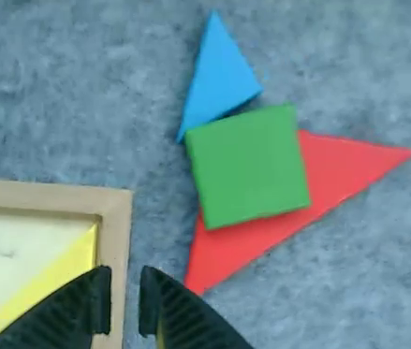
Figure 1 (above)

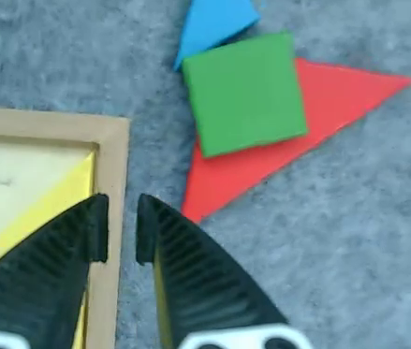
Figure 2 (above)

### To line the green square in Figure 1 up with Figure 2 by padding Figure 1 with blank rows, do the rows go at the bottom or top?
bottom

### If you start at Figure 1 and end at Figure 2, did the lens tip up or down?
down

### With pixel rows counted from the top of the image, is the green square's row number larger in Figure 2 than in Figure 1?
no

